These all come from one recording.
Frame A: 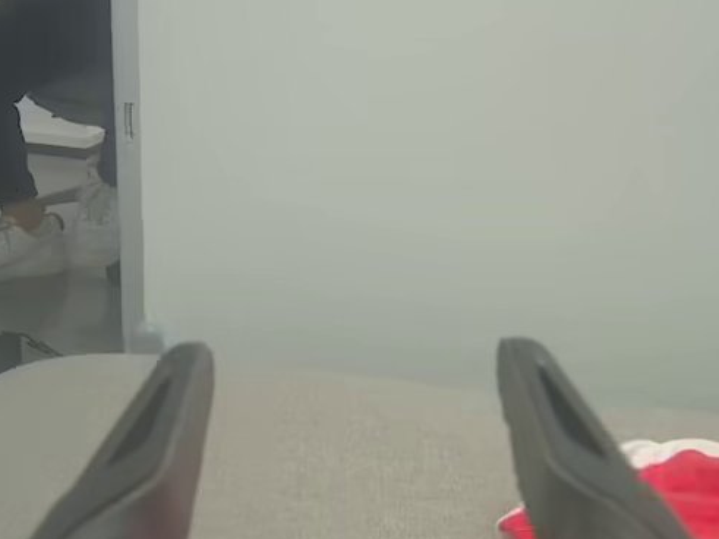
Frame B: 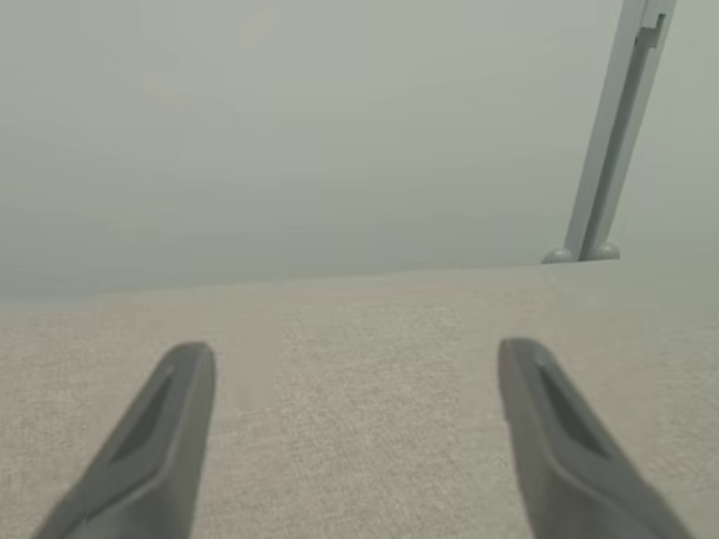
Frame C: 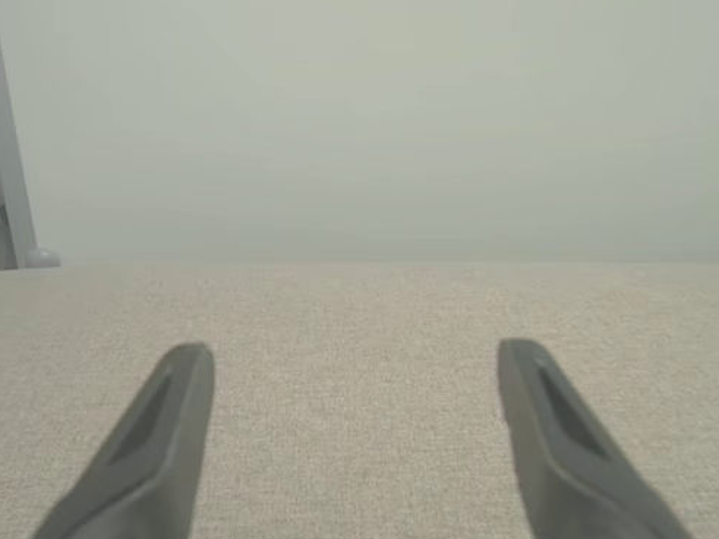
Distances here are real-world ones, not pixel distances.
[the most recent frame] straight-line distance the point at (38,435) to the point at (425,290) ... 25.6 cm
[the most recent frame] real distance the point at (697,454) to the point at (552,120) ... 55.7 cm
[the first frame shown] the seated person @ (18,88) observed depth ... 159.4 cm
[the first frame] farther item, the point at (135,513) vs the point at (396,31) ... the point at (396,31)
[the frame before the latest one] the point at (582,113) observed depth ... 79.1 cm
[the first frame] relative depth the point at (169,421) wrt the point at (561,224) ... -70.3 cm
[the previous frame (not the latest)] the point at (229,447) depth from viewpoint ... 26.2 cm
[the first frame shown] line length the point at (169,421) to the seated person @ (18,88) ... 172.1 cm
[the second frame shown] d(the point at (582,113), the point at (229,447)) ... 64.8 cm
